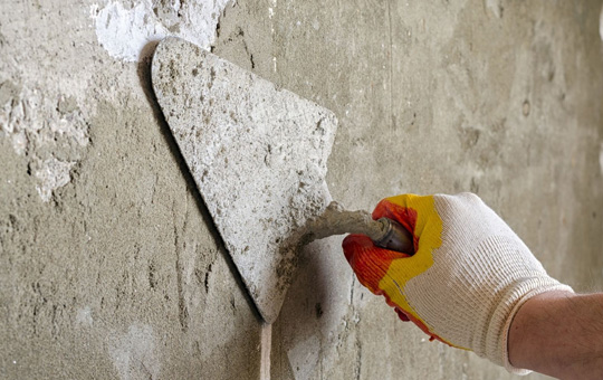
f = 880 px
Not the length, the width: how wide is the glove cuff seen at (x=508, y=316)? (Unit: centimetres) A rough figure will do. 7
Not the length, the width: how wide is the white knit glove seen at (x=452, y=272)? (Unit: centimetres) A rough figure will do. 10
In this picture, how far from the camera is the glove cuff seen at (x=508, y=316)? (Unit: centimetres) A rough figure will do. 62
